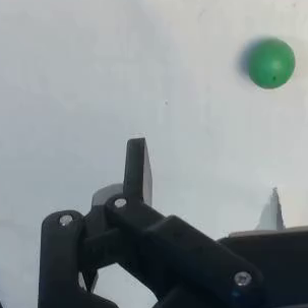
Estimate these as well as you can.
Please tell me the depth of the green ball near (270,63) as seen from the camera.
[1] 123 mm
[2] 58 mm
[3] 260 mm
[4] 551 mm
[4]
Is the breadth of the green ball near (270,63) smaller than 90 mm?
[1] Yes
[2] No
[1]
